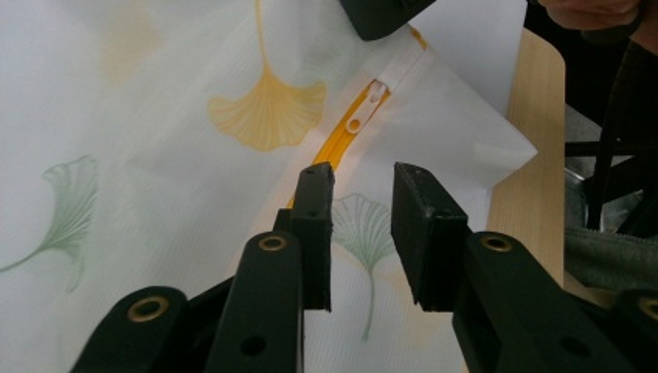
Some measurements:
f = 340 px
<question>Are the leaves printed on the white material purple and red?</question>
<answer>No, the printed leaves are yellow and green.</answer>
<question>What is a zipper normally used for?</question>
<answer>A zipper is used to open and close things such as bags, pouches or clothes.</answer>
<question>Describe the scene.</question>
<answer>The black jaws of a gripper are open over white material printed with fan-shaped leaves. A zipper with a pale pull runs along part of the material, which lies on a light wooden surface. Part of a person's hand is visible in the top right corner.</answer>
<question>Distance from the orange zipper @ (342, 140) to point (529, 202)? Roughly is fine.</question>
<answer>roughly 6 inches</answer>
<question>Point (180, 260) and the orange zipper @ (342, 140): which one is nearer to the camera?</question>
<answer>Point (180, 260), I think.</answer>
